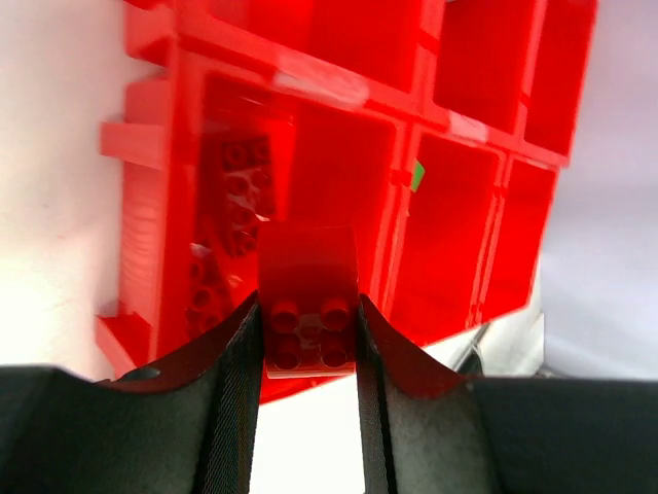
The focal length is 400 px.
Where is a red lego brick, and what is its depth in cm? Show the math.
Location: (307, 293)
Opposite edges: (305, 222), (311, 376)
Apparent size = √((311 - 305)² + (376 - 222)²) = 154 px
True size ≈ 5.3 cm
Distance = focal length × true size / apparent size = 400 × 5.3 / 154 = 13.8 cm
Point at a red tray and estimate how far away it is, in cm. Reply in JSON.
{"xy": [155, 145], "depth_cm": 13.0}
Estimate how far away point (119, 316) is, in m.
0.194
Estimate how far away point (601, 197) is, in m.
0.464
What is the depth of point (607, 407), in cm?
3.3
